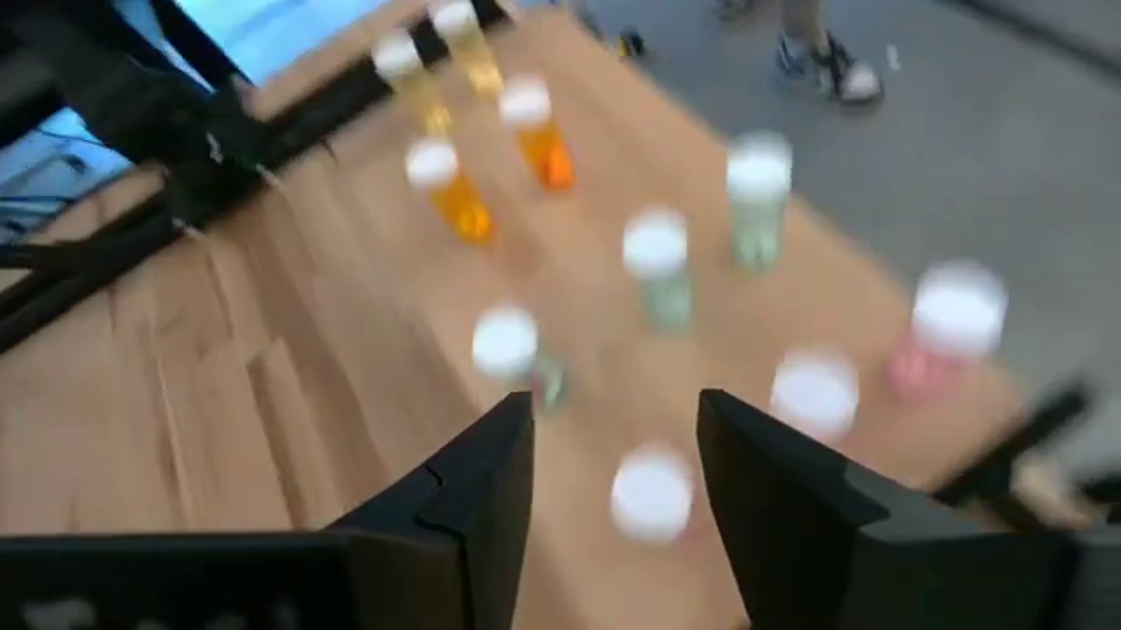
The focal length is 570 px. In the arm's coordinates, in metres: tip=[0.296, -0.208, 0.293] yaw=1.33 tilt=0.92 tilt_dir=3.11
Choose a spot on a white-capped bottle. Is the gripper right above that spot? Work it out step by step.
White-capped bottle: pixel (652, 490)
Where the gripper would land: (675, 507)
Offset right in the picture ≈ -0.008 m
Offset up in the picture ≈ 0.006 m
Picture right, in the arm's axes = (cos(yaw), sin(yaw)) = (cos(1.33), sin(1.33)) = (0.238, 0.971)
Picture up, in the arm's axes = (-sin(yaw), cos(yaw)) = (-0.971, 0.238)
Move = offset right * picture right + offset up * picture up = -0.008 * (0.238, 0.971) + 0.006 * (-0.971, 0.238) = (-0.008, -0.006) m
Target = tip + move = (0.296, -0.208) + (-0.008, -0.006) = (0.288, -0.214) m
Distance to move = sqrt((-0.008)^2 + (-0.006)^2) = 0.010 m
Lined up (within 0.02 m)? 0.010 < 0.02, so yes
